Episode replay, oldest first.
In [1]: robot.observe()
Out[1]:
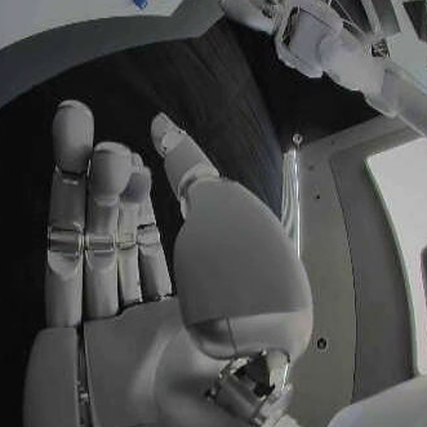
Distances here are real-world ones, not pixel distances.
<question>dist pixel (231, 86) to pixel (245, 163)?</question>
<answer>68 centimeters</answer>
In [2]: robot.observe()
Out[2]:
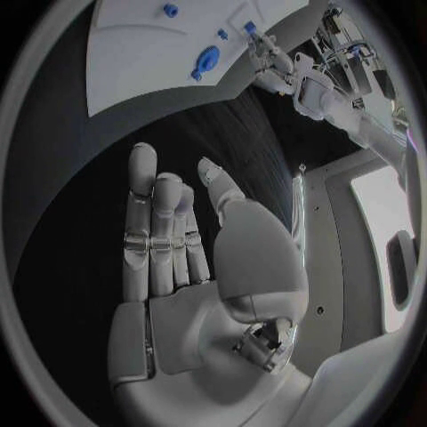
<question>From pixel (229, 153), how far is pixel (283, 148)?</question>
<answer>245 centimeters</answer>
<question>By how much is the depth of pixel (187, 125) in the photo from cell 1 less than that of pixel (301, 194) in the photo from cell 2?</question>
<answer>144 centimeters</answer>
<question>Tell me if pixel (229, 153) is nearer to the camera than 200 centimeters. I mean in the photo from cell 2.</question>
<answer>yep</answer>
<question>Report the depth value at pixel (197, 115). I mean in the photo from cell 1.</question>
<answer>114 centimeters</answer>
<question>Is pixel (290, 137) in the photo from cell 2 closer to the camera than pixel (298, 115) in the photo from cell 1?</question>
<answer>yep</answer>
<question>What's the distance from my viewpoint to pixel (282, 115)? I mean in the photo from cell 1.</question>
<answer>295 centimeters</answer>
